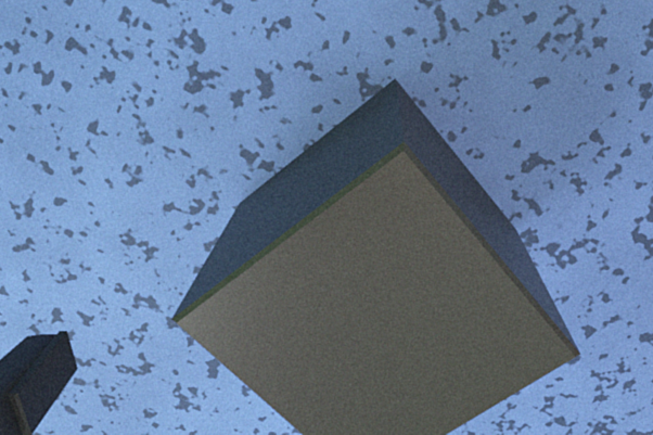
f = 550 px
Input: Does the spot at [439, 380] appear on the left or right relative to the tool tip? Tell me briefly.
Output: Right.
Input: What side-to-side motion aligns the claw with the spot at [586, 359]? Tell me briefly.
Output: It comes to 7.2 cm right.
Input: Before approaching the cube at [375, 285], how far must I move horizontally and vertically to be lined up? Tell me briefly.
Output: Adjust 0.1 cm right and 0.7 cm up.
